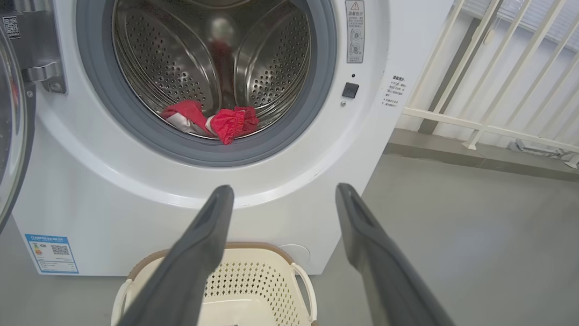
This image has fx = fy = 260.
### Tell me how far into the scene the point at [185, 199] sits, measured from the camera.
~44.6 centimeters

### Please determine how far apart the grey strip label at [354, 30] and the point at [306, 280] are.
~39.4 centimeters

### Would you say the grey strip label at [354, 30] sits under 80 centimeters away from the camera?
yes

### Of the point at [225, 89] and the point at [306, 280], which is a longer way from the camera?
the point at [225, 89]

### I want to know how far the point at [480, 77] is from the camera.
~128.6 centimeters

